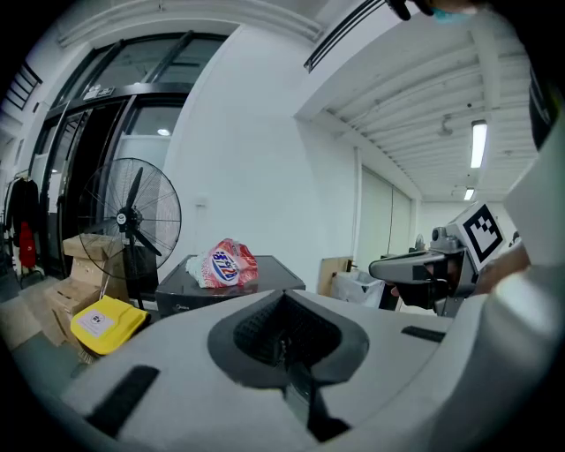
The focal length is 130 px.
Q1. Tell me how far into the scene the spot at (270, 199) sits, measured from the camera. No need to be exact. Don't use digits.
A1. four feet

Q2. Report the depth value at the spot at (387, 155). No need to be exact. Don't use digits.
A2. seven feet

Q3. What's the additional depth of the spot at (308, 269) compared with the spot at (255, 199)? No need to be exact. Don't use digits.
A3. one foot

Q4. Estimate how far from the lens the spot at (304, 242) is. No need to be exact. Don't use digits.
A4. five feet

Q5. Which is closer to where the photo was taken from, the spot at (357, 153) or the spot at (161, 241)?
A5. the spot at (161, 241)

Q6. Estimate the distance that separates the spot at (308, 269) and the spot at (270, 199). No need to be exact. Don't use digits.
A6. three feet

